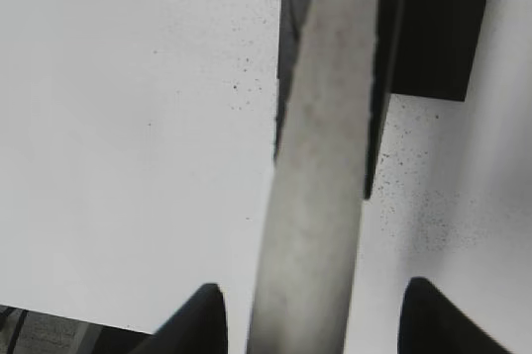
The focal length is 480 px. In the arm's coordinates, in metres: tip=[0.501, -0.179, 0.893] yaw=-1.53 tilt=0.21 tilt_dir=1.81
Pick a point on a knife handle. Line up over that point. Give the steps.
Knife handle: at (312, 199)
Spot straight below the gripper: (314, 321)
Error right in the image ≈ 0.005 m
Error up in the image ≈ 0.046 m
Image right, in the arm's axes = (cos(yaw), sin(yaw)) = (cos(-1.53), sin(-1.53)) = (0.041, -0.999)
Image up, in the arm's axes = (-sin(yaw), cos(yaw)) = (0.999, 0.041)
Move = error right × image right + error up × image up = 0.005 × (0.041, -0.999) + 0.046 × (0.999, 0.041) = (0.046, -0.003) m
New position = tip + move = (0.501, -0.179) + (0.046, -0.003) = (0.547, -0.182) m
Length of the move = √(0.046² + (-0.003)²) = 0.046 m
Lined up already (within 0.02 m)? 0.046 ≥ 0.02, so no
